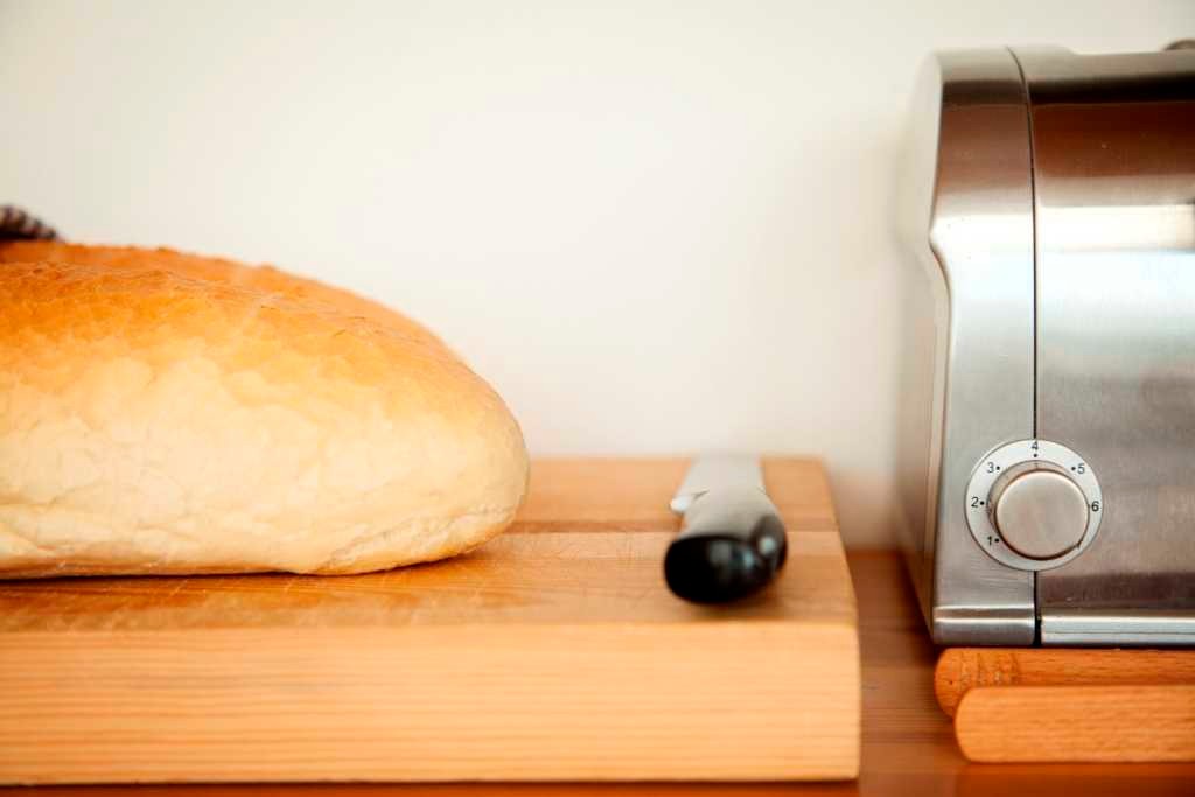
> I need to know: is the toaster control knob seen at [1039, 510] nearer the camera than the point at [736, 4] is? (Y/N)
Y
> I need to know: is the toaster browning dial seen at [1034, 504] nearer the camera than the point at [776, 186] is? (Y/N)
Y
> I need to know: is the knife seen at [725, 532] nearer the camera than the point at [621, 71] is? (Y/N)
Y
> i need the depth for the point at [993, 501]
51.1 cm
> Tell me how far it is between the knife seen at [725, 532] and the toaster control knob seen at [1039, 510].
11.1 cm
